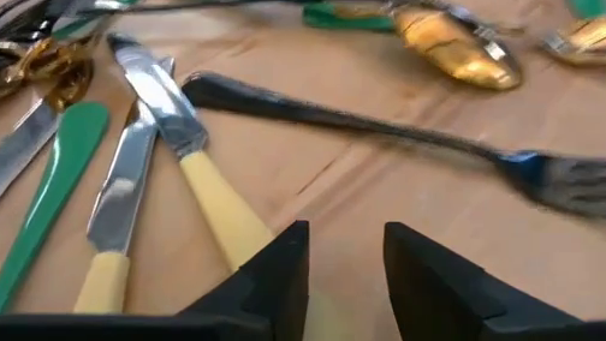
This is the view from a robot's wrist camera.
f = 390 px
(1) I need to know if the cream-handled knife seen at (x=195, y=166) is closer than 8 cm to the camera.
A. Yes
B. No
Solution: B
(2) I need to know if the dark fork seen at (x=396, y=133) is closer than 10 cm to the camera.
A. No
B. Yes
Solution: A
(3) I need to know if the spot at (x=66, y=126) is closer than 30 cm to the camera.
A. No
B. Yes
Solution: B
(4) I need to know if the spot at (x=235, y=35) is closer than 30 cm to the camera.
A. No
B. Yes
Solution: B
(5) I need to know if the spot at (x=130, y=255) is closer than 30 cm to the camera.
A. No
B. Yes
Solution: B
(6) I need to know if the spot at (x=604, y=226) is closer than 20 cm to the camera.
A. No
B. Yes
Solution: B
